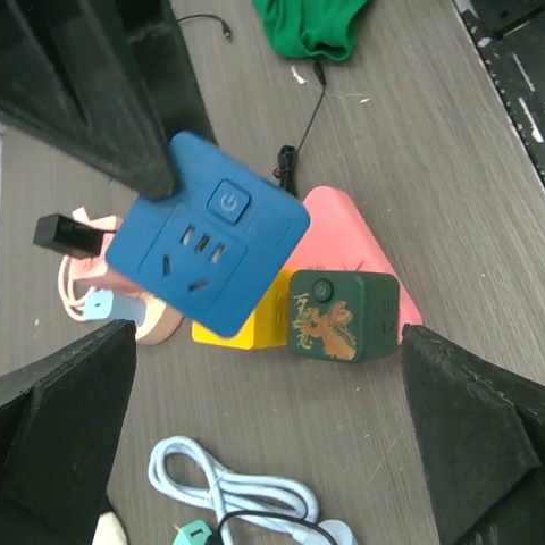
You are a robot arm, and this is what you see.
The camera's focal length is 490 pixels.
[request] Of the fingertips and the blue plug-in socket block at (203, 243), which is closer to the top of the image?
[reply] the blue plug-in socket block at (203, 243)
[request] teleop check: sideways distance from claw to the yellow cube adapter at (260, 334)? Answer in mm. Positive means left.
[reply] 8
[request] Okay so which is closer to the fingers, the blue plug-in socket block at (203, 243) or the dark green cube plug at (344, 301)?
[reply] blue plug-in socket block
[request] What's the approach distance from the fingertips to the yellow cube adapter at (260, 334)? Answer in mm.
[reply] 107
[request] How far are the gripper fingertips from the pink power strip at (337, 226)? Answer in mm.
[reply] 233
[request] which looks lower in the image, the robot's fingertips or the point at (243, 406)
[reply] the point at (243, 406)
